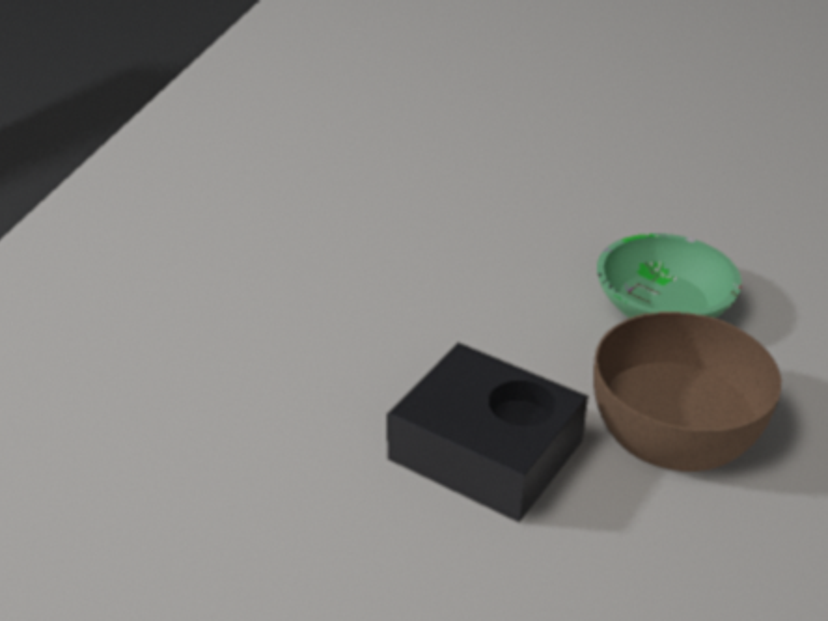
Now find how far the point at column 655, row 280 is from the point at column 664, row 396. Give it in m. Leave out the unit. 0.089
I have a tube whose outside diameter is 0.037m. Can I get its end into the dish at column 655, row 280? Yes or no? Yes.
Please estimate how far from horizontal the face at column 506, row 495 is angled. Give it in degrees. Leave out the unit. 90
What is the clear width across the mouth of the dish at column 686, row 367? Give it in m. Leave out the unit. 0.072
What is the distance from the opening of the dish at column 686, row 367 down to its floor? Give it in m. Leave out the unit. 0.024
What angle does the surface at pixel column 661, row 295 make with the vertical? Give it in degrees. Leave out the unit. 90
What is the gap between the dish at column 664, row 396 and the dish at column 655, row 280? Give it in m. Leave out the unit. 0.013
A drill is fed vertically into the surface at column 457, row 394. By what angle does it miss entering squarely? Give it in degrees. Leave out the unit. 0
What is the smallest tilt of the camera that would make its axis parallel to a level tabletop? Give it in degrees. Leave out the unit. 38
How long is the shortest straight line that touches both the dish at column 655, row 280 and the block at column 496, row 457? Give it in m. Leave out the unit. 0.073
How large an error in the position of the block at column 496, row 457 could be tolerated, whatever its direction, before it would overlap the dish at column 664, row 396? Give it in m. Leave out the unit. 0.005
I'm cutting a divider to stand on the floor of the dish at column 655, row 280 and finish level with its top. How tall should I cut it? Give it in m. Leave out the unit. 0.016
